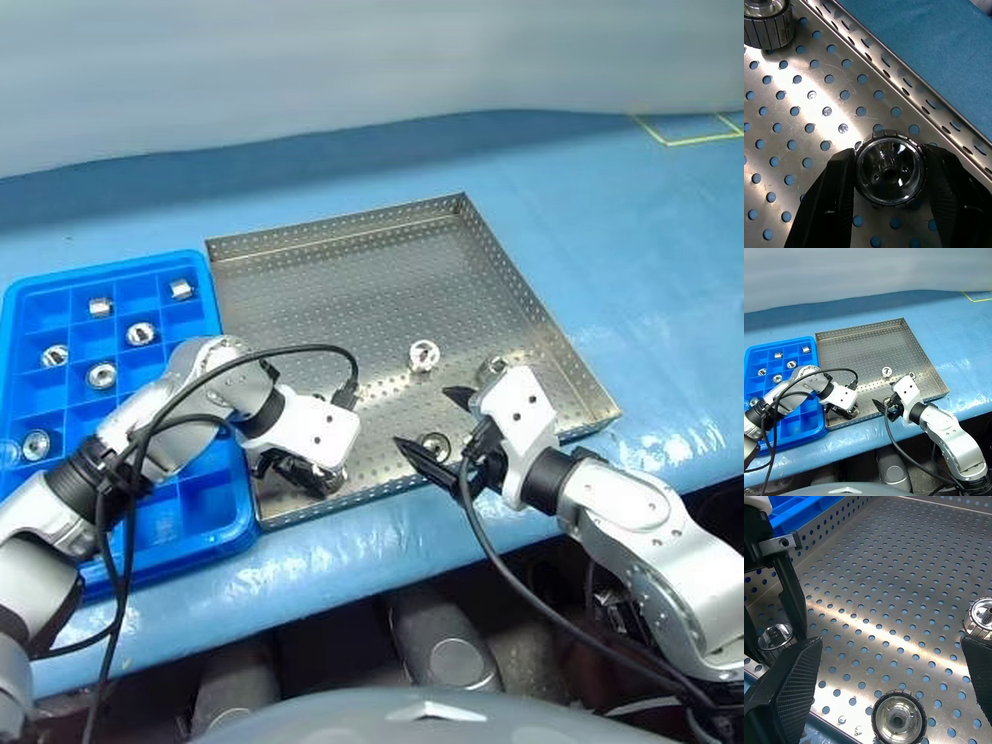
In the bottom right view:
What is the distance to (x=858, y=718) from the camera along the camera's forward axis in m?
0.167

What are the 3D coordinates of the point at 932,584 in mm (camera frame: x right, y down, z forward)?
(82, -46, 260)

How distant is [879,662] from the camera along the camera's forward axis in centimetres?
19.8

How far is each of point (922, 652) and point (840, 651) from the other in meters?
0.082

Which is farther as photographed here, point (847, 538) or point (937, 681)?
point (847, 538)

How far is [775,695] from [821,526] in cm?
28.6

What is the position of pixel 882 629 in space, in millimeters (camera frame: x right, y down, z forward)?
(15, 10, 221)

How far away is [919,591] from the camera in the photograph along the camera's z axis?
0.253 m

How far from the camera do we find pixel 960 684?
183 millimetres

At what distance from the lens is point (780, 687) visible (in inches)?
2.43

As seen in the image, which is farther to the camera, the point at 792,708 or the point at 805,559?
the point at 805,559

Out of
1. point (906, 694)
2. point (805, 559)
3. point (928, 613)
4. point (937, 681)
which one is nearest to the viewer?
point (906, 694)

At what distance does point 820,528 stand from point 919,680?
0.246m

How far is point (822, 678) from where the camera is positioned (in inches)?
7.43

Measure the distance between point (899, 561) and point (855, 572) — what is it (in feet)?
0.211

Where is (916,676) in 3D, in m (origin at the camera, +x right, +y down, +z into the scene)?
(0.045, 0.052, 0.189)

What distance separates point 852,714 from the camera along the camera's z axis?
0.557ft

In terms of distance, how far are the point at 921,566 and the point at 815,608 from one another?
0.505 feet

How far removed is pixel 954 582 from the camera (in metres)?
0.261

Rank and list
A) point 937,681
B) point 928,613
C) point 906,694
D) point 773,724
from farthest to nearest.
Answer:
point 928,613 > point 937,681 > point 906,694 > point 773,724

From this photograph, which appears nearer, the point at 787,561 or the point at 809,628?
the point at 787,561

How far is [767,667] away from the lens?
0.619ft

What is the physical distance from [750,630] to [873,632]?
11.5cm
